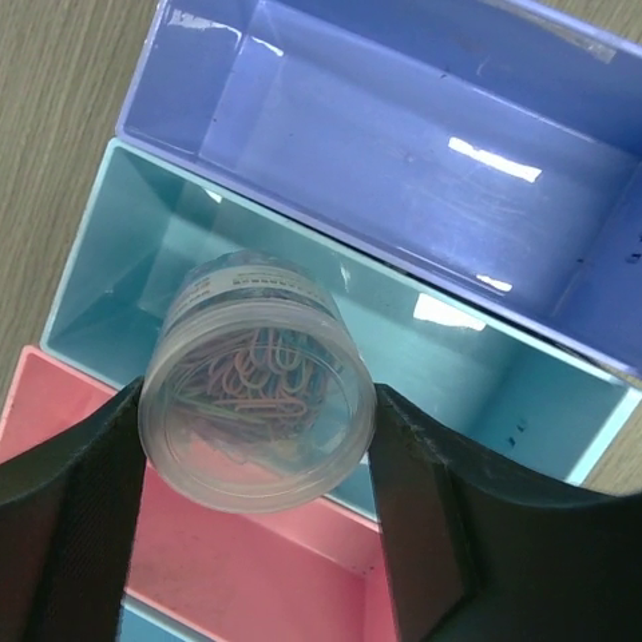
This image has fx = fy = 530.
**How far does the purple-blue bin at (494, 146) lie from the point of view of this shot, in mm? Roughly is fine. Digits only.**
198

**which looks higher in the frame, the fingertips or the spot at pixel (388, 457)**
the fingertips

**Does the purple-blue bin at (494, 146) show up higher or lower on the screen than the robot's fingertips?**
higher

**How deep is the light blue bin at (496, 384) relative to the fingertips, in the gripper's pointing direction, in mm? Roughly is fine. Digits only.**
37

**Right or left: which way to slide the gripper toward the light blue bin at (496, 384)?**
right

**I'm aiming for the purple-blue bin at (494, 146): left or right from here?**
right

